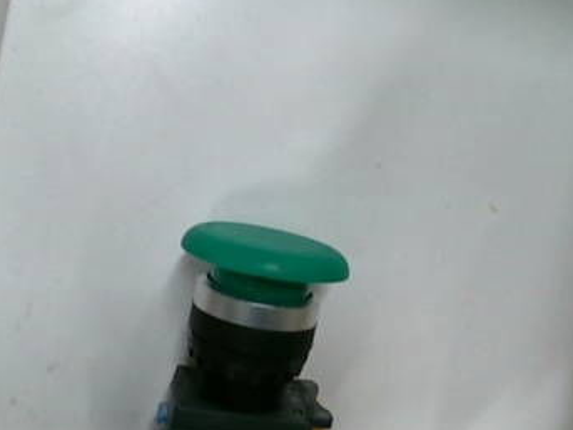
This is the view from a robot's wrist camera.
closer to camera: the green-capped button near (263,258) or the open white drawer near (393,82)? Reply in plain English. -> the green-capped button
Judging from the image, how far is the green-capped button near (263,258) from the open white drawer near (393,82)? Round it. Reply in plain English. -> It comes to 6 cm.
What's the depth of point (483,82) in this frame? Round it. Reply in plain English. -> Approximately 17 cm.
